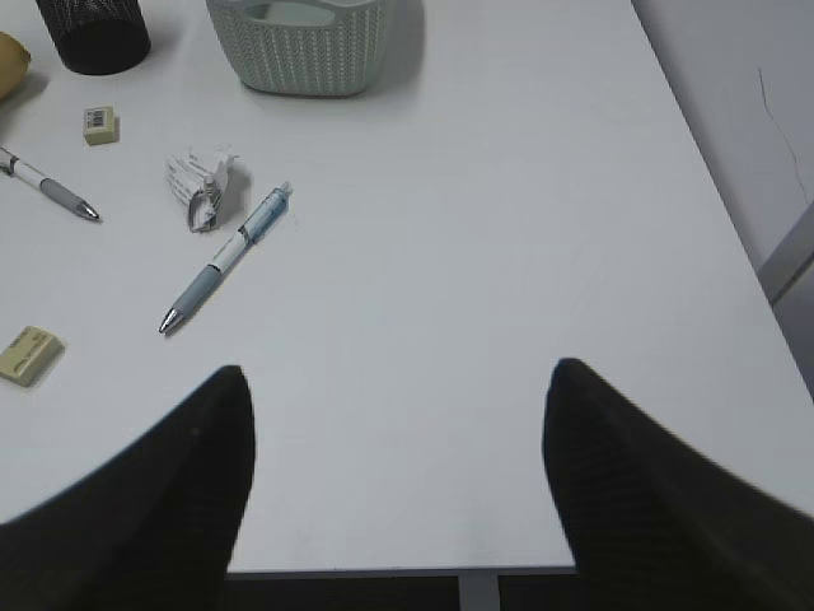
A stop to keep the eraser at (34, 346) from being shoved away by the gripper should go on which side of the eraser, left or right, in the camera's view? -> left
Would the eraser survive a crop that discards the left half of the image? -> no
